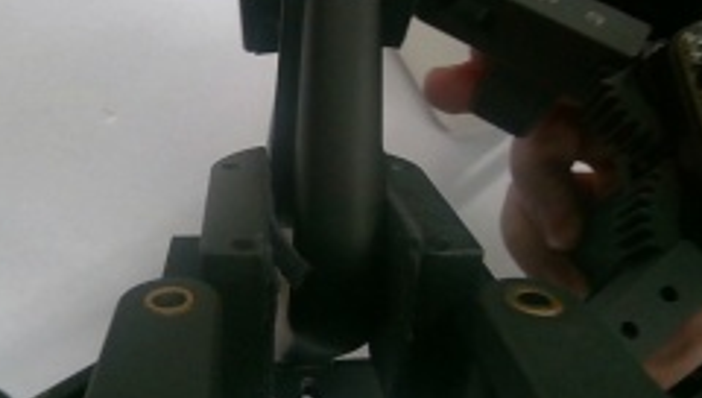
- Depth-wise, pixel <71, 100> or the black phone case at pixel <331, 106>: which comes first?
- the black phone case at pixel <331, 106>
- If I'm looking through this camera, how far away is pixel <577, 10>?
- 150 millimeters
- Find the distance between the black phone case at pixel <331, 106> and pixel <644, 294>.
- 71 millimeters
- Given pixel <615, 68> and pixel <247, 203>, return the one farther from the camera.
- pixel <615, 68>
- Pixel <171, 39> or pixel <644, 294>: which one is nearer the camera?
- pixel <644, 294>
